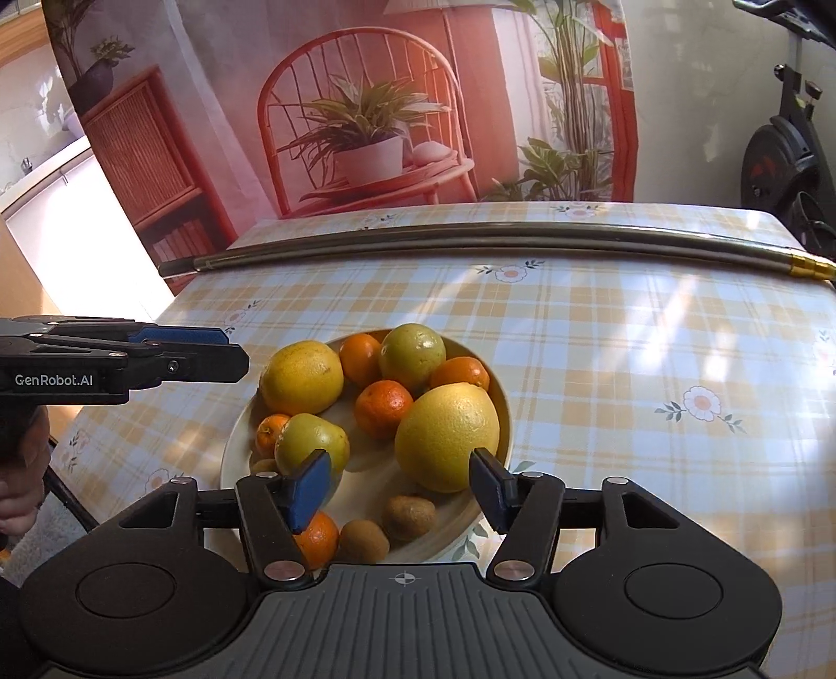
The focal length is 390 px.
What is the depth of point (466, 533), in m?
0.181
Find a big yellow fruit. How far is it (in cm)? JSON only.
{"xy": [451, 420], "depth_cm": 19.9}
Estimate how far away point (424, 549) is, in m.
0.188
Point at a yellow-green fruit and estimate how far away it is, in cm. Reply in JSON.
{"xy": [413, 350], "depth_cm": 25.8}
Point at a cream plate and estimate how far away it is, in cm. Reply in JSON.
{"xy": [372, 477], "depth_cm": 24.2}
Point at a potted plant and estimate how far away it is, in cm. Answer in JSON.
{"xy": [364, 126], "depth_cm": 64.9}
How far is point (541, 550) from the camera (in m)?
0.061
